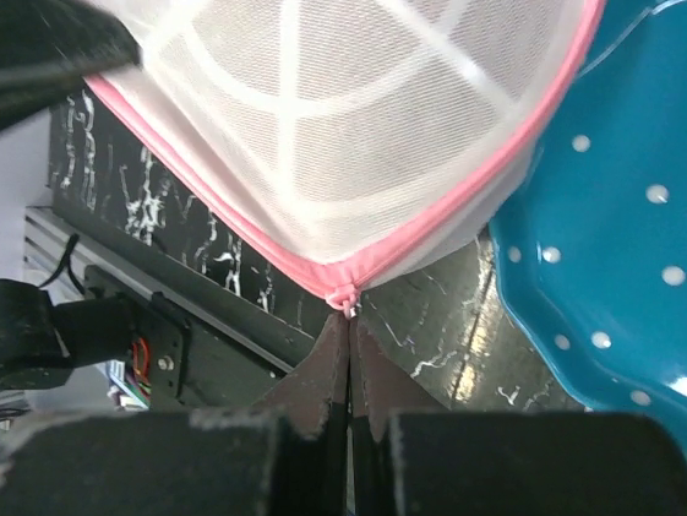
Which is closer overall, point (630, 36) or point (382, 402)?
point (382, 402)

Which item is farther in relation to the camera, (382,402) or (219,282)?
(219,282)

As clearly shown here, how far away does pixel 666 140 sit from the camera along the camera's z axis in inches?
7.37

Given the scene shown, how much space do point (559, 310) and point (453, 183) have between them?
4.78 inches

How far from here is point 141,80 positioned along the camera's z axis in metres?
0.152

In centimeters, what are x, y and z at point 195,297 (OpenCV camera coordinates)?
(-13.1, 3.5, 42.6)

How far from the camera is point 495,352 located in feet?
0.818

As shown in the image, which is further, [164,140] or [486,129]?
[164,140]

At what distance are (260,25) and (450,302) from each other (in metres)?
0.180

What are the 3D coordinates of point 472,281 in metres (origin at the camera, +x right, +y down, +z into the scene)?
(0.069, 0.013, 0.255)

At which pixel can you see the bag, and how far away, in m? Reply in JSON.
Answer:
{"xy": [326, 101], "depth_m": 0.130}

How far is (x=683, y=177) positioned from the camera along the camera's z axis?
0.604 ft

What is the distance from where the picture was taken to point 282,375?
0.356m

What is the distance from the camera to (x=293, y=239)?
144 millimetres

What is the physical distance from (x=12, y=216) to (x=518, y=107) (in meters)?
0.731

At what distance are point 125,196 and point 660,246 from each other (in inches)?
18.21

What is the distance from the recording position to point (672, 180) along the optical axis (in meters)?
0.187

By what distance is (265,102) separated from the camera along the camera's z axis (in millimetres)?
137
